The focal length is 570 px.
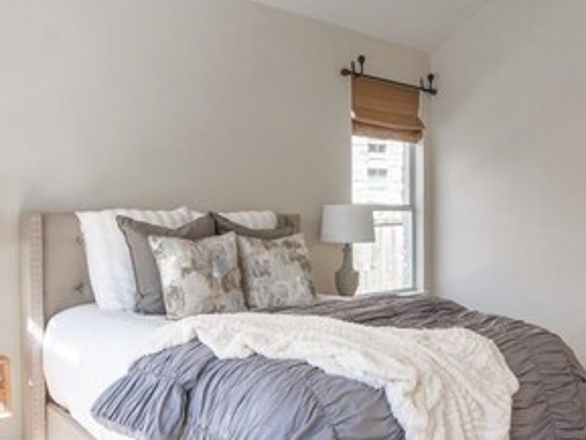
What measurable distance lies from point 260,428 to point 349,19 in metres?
3.62

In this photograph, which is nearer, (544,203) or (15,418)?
(15,418)

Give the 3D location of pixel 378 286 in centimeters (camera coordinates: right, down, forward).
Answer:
(75, 58, 487)

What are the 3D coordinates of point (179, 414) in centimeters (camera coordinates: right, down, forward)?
(-32, 56, 166)

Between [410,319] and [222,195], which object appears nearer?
[410,319]

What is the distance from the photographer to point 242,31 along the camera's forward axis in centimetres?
394

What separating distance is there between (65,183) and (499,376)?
2473 millimetres

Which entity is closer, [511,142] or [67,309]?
[67,309]

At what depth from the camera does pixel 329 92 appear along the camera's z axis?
4.42 meters

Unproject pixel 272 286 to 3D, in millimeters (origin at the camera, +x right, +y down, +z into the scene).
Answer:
(-96, 353, 3000)

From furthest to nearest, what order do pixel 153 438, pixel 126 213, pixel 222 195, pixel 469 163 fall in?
pixel 469 163 > pixel 222 195 > pixel 126 213 > pixel 153 438

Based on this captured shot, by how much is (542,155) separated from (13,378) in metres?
3.79

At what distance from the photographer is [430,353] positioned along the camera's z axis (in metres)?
1.75

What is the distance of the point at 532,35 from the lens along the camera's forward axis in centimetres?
431

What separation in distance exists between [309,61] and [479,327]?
2.67m

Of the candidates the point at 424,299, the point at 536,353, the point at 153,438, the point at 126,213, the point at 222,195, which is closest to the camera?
the point at 153,438

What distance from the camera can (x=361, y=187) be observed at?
4.77 metres

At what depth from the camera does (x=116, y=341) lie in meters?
2.28

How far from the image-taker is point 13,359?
3.05 metres

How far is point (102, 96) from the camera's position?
335cm

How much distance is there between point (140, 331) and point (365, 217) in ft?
6.99

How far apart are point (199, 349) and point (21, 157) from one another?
182cm

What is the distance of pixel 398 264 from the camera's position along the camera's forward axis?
5039 millimetres
